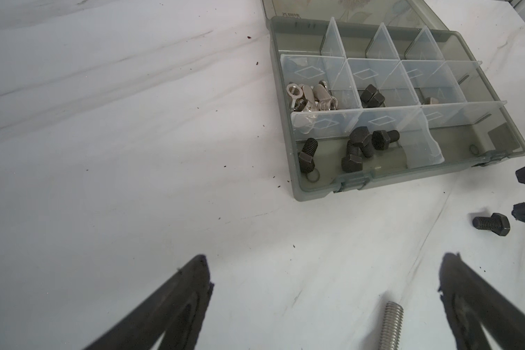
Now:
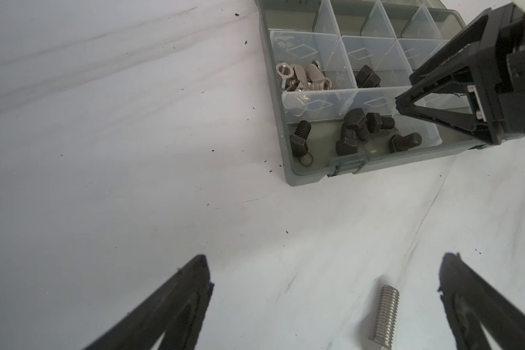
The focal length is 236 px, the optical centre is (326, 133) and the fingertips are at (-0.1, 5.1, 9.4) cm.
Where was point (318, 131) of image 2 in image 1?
[325, 148]
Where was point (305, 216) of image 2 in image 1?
[311, 230]
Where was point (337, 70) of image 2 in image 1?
[343, 89]
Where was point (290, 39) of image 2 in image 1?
[299, 61]
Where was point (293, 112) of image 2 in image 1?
[301, 130]
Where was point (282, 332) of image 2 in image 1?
[288, 345]
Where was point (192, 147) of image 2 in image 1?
[205, 163]
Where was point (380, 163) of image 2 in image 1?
[384, 180]
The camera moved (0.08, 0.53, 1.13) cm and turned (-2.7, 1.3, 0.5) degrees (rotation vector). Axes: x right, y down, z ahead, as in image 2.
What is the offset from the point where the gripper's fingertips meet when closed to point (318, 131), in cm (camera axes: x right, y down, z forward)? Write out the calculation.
In image 1: (325, 148)
Lens distortion: small
Corrected for the turn = (325, 148) rotated by (2.7, -1.3, -0.5) degrees = (320, 137)
Shift in y = 137 - 131 = 6 px, too small to triangulate
Depth ≈ 25.9 cm
Right of the camera = (x - centre x) · depth / focal length = (318 - 326) · 25.9 / 236 = -0.9 cm
Down from the camera = (y - centre y) · depth / focal length = (131 - 133) · 25.9 / 236 = -0.2 cm
Offset = (right, down, depth) - fingertips = (-0.9, -0.2, 25.9) - (-0.1, 5.1, 9.4) = (-0.8, -5.3, 16.5) cm
If I closed now, would that point be between the fingertips? no
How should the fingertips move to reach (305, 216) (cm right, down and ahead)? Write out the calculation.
In image 1: (311, 230)
Lens distortion: small
Corrected for the turn = (311, 230) rotated by (2.7, -1.3, -0.5) degrees = (307, 218)
Shift in x = 307 - 305 = 2 px, too small to triangulate
Depth ≈ 22.1 cm
Right of the camera ≈ -1.9 cm
Down from the camera ≈ 7.2 cm
Offset = (right, down, depth) - fingertips = (-1.9, 7.2, 22.1) - (-0.1, 5.1, 9.4) = (-1.8, 2.1, 12.7) cm
If I closed now, would that point be between the fingertips? no
